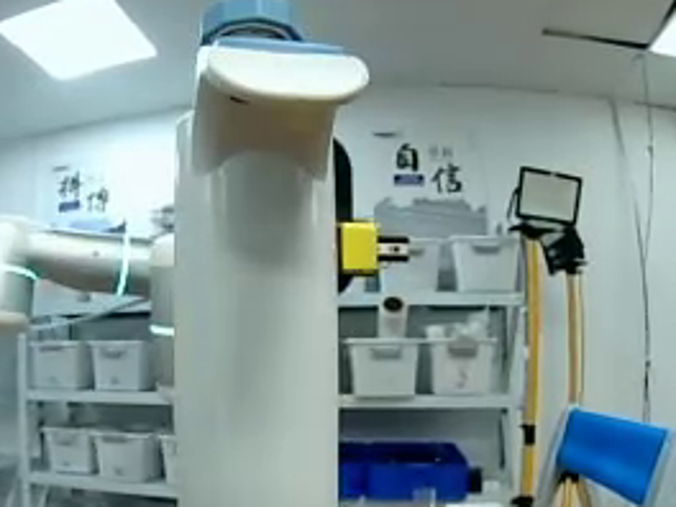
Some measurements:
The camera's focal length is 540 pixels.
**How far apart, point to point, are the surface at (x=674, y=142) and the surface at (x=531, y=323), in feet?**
Roughly 6.1 feet

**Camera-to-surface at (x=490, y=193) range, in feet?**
Roughly 9.2 feet

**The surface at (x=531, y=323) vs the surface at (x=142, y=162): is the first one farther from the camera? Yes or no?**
No

